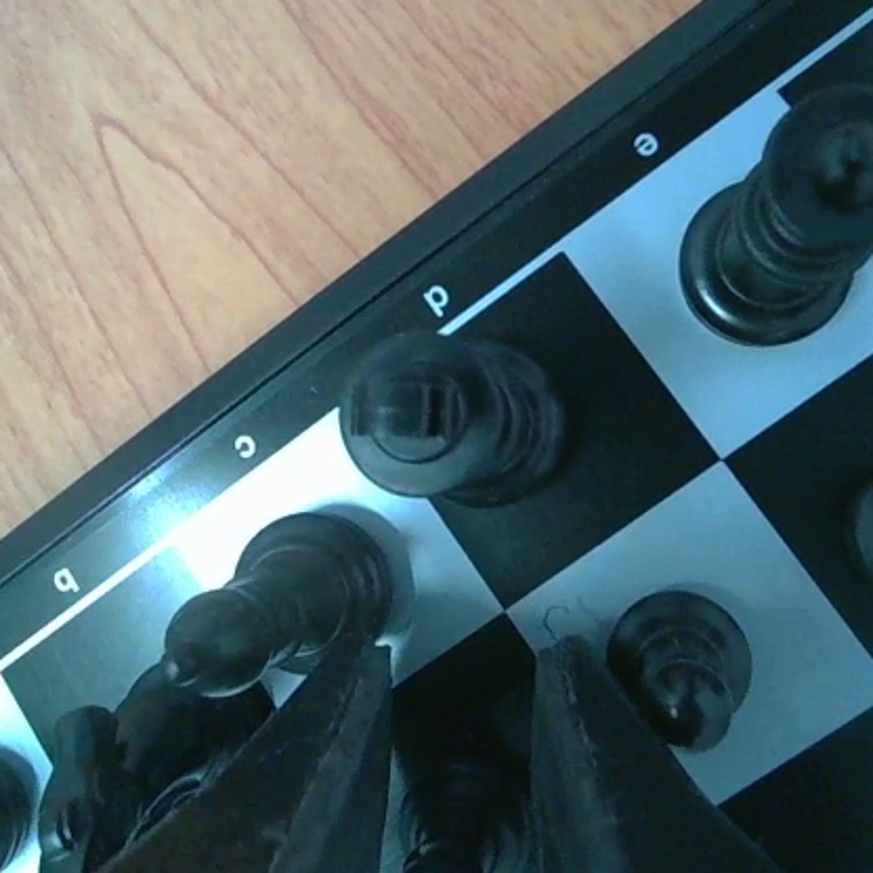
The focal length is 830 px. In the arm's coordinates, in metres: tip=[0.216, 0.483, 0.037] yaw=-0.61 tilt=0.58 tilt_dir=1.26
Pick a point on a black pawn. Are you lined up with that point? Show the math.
Black pawn: at (680, 657)
Where the gripper would land: (475, 677)
Error right in the image ~ 0.024 m
Error up in the image ~ 0.006 m
Image right, in the arm's axes = (cos(yaw), sin(yaw)) = (cos(-0.61), sin(-0.61)) = (0.820, -0.573)
Image up, in the arm's axes = (-sin(yaw), cos(yaw)) = (0.573, 0.820)
Move = error right * image right + error up * image up = 0.024 * (0.820, -0.573) + 0.006 * (0.573, 0.820) = (0.023, -0.009) m
Target = tip + move = (0.216, 0.483) + (0.023, -0.009) = (0.239, 0.474) m
Distance to move = sqrt(0.023**2 + (-0.009)**2) = 0.025 m
Lined up (within 0.02 m)? 0.025 >= 0.02, so no
